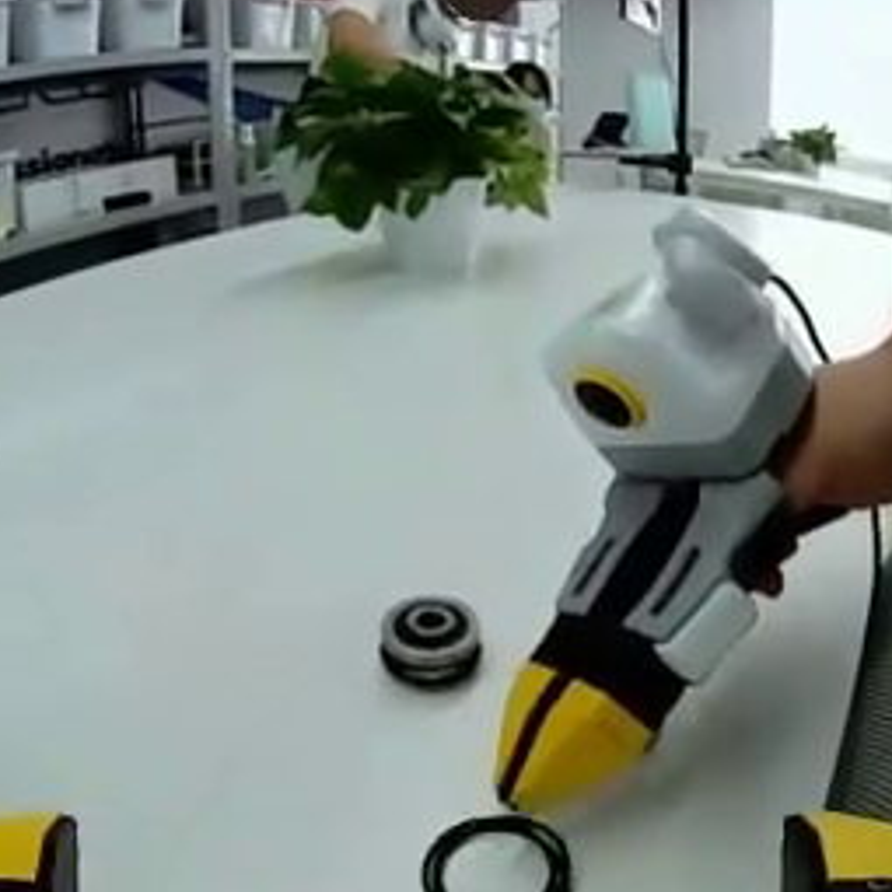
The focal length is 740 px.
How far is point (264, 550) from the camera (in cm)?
38.7
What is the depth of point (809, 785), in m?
0.246
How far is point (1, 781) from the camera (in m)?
0.240
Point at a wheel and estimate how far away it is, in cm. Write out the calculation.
Position in the image: (432, 641)
Opposite edges: (379, 641), (480, 641)
Apparent size = 480 - 379 = 101 px
Physical size ≈ 4.2 cm
Distance from the camera = focal length · physical size / apparent size = 740 · 4.2 / 101 = 30.8 cm
